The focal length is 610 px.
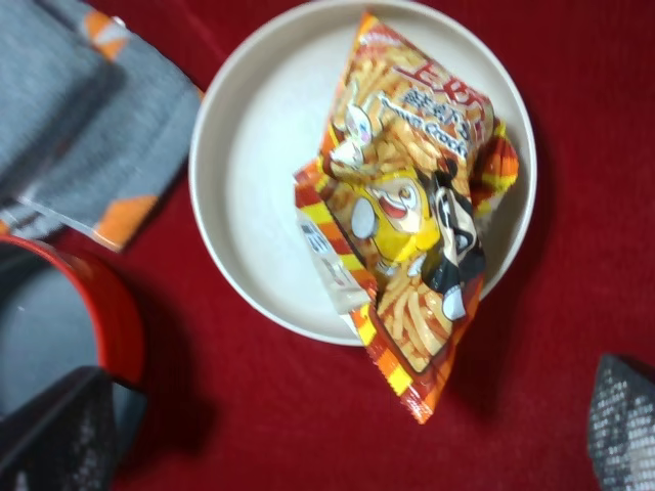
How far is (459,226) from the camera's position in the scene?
0.323m

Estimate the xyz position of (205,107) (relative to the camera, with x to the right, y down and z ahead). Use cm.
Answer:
(-7.5, -8.8, 38.4)

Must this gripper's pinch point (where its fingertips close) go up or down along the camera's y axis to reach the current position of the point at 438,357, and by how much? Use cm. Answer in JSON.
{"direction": "down", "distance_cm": 2.6}

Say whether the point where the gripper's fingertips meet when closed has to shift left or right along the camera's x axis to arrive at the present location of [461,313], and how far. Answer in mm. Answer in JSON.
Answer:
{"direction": "right", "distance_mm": 66}

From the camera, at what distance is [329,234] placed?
331mm

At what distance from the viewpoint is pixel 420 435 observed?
0.398 metres

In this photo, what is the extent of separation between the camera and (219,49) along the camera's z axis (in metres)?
0.417

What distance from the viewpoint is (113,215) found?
414 mm

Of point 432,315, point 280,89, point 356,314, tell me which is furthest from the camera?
point 280,89

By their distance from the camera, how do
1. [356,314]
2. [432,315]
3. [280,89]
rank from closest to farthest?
1. [432,315]
2. [356,314]
3. [280,89]

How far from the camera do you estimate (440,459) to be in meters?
0.396

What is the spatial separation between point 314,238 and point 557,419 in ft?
0.639

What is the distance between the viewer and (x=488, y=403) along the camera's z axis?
1.292 feet

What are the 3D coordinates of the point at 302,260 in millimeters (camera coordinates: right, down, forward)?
(-16, 7, 405)

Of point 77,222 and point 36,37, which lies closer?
point 36,37

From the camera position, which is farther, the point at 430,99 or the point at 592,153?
the point at 592,153

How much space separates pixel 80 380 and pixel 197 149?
0.293 m

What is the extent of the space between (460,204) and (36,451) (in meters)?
0.258

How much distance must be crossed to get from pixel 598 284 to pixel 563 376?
6.1 centimetres

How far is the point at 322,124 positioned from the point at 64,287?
0.684 ft

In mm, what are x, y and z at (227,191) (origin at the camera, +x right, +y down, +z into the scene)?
(-65, -38, 408)

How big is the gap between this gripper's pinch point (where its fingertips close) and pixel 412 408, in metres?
0.218

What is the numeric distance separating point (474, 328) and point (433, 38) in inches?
7.24

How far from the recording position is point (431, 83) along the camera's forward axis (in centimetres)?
33.3

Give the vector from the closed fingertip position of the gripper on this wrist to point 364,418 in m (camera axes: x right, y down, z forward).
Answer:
(0.020, 0.080, 0.283)

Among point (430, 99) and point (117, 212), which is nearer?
point (430, 99)

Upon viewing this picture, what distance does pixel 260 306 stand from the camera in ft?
1.240
